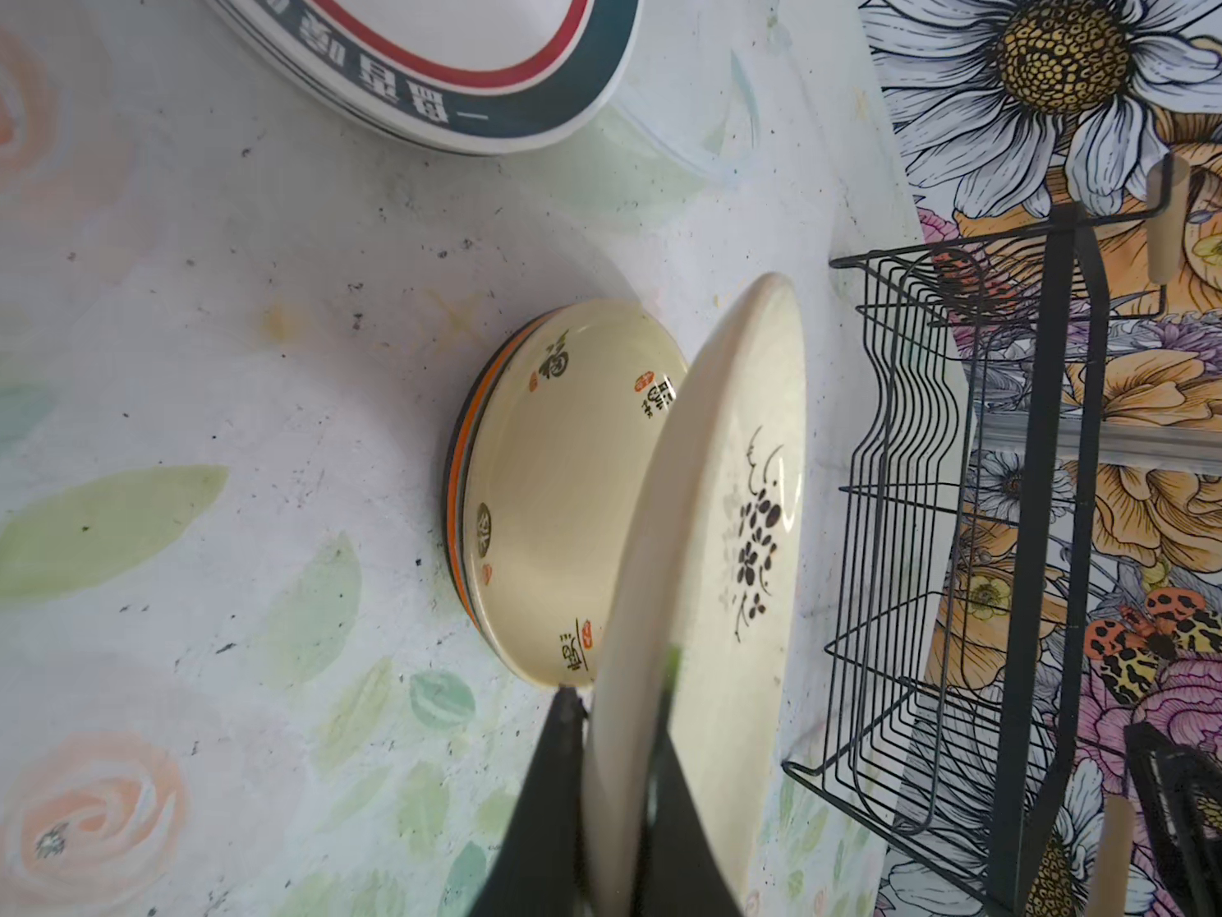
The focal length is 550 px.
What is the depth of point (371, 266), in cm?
19.5
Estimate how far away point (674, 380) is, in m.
0.277
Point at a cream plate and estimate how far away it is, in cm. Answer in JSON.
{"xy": [572, 394], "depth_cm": 23.6}
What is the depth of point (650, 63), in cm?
28.9
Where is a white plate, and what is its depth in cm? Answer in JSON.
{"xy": [452, 35], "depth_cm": 17.9}
